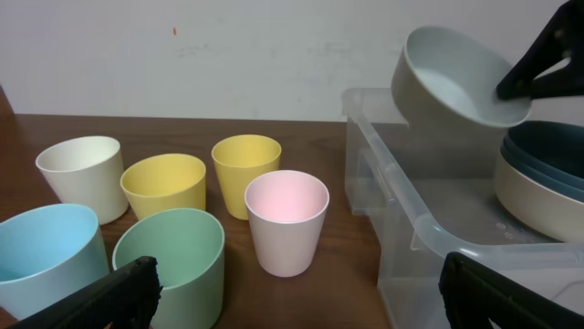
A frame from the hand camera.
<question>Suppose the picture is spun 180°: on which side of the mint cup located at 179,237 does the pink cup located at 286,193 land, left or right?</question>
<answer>left</answer>
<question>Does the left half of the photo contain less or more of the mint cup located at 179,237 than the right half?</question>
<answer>more</answer>
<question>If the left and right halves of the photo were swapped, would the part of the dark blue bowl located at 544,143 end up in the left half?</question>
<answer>yes</answer>
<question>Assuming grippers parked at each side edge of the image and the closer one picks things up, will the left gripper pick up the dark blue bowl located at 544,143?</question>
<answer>no</answer>
